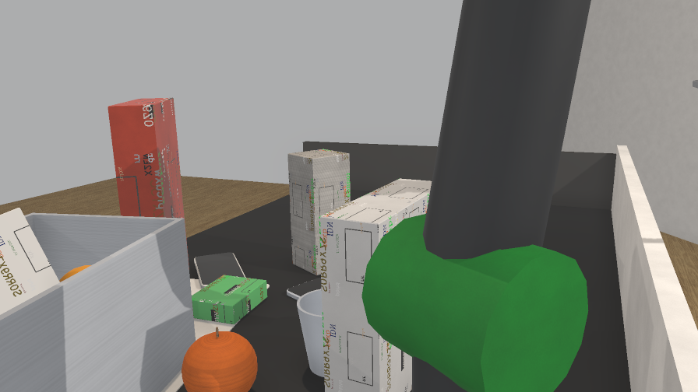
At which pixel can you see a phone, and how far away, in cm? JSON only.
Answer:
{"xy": [216, 267], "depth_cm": 91.7}

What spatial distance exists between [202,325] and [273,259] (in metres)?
0.267

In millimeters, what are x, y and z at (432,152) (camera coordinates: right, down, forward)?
(219, -113, 1415)

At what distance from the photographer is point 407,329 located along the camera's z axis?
0.310 meters

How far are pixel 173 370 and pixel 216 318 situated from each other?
0.447 feet

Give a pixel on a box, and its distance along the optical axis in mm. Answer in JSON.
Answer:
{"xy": [314, 199], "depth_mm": 869}

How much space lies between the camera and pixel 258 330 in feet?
2.337

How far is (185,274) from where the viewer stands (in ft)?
2.053

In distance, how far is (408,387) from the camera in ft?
1.855

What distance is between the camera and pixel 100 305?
1.556ft

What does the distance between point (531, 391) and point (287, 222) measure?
0.958 metres

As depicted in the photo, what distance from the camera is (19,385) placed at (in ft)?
1.270

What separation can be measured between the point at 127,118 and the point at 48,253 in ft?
0.622

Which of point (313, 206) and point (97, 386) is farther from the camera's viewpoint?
point (313, 206)

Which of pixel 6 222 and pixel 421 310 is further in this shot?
pixel 6 222

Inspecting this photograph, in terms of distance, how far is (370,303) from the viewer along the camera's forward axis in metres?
0.336

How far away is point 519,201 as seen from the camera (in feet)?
0.943

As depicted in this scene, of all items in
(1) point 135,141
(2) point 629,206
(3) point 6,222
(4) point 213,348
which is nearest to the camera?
(3) point 6,222

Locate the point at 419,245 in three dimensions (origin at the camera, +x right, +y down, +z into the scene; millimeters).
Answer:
(42, 29, 321)
